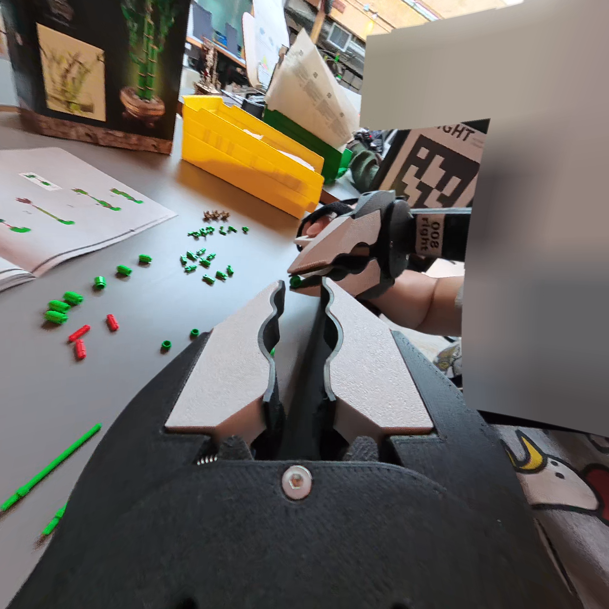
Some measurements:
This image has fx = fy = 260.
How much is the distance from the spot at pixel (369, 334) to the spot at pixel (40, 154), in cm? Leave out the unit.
46.5
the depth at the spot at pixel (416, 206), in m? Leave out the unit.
0.614
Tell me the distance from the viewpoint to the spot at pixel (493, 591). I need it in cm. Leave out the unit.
3.8
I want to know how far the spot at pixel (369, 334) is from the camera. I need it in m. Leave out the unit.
0.093
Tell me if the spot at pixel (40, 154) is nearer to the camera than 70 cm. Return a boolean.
true
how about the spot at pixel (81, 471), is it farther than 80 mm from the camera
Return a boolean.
true
